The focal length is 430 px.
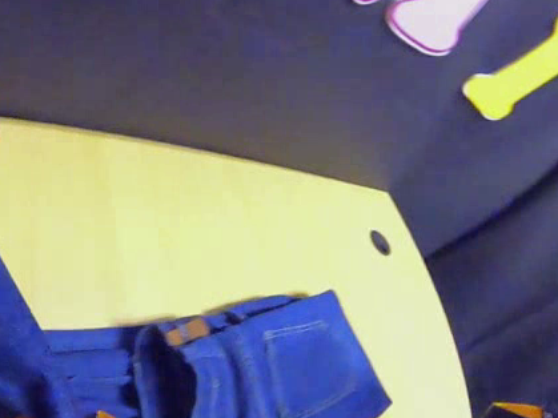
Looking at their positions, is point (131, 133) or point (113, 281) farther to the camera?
point (131, 133)

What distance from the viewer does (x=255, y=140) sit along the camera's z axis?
573 millimetres

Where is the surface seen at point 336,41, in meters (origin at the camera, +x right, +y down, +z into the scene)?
(0.076, -0.188, 0.415)

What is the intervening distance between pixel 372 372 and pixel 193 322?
9.07 inches

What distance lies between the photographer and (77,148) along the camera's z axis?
457 mm

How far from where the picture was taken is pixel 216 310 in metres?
0.444

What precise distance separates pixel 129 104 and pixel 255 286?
277 millimetres

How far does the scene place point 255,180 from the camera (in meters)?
0.629

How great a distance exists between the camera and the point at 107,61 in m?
0.358

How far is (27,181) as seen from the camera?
1.269 feet

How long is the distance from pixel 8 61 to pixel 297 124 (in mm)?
359

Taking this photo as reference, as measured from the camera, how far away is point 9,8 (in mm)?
257

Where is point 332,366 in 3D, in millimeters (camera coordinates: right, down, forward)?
(72, 186, 441)

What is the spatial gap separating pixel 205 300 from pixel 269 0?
34.1cm

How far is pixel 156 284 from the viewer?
0.414 meters

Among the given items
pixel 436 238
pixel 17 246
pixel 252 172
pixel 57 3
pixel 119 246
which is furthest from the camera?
pixel 436 238

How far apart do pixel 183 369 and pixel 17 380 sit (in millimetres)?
253

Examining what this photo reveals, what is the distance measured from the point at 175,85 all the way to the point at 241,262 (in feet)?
0.798

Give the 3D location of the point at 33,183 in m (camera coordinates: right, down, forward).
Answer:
(-0.253, -0.034, 0.391)

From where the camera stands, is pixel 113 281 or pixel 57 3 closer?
pixel 57 3

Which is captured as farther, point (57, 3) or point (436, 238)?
point (436, 238)

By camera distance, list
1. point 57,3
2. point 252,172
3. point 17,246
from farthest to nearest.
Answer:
point 252,172, point 17,246, point 57,3

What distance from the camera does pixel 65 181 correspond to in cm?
41.9
